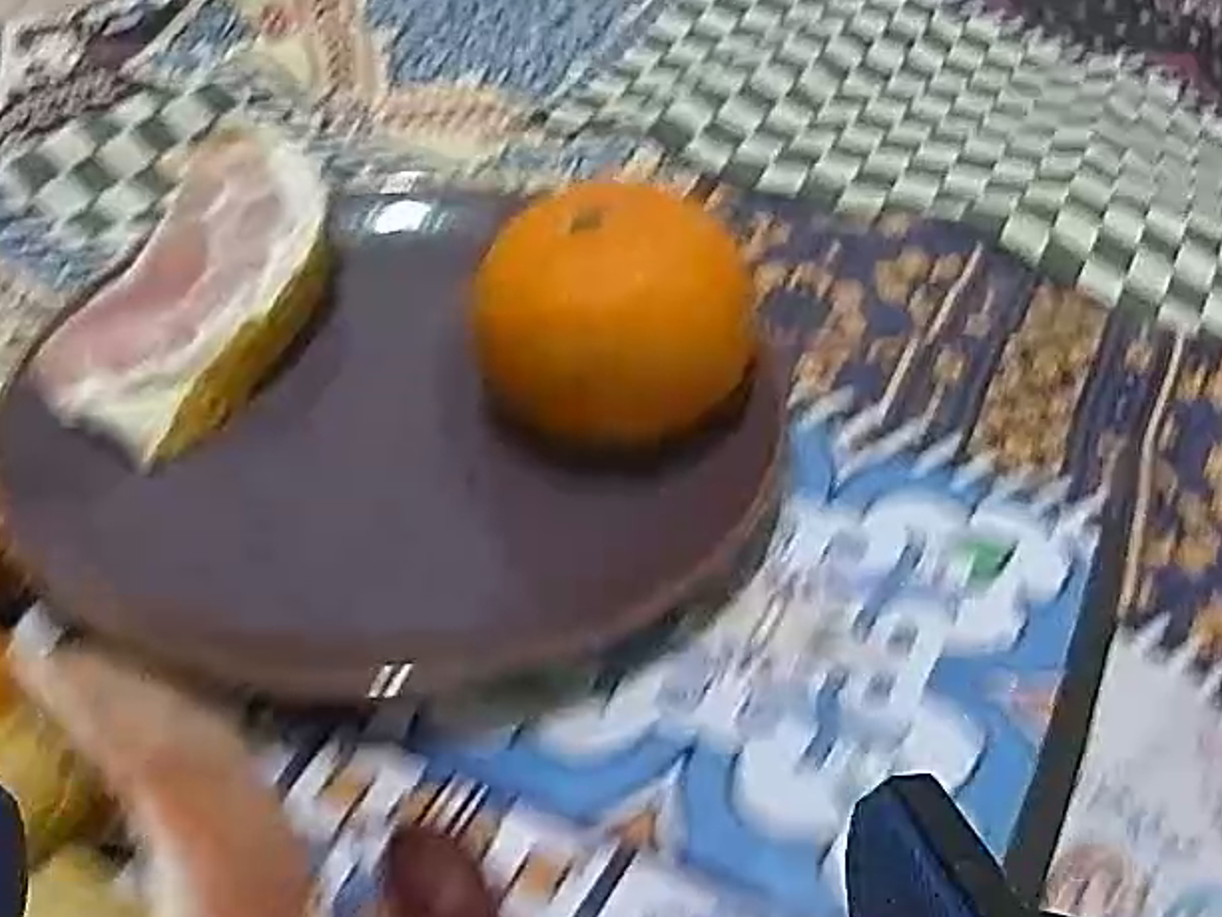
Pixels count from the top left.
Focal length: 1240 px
Q1. Looking at the picture, what's the actual width of the orange @ x=614, y=305? Use mm. Roughly is fine. Just the number.
A1. 63

Q2. Let me check the distance from the brown plate @ x=359, y=539 to the orange @ x=614, y=305. Use mm. Roughly is fine. Just the number.
A2. 77

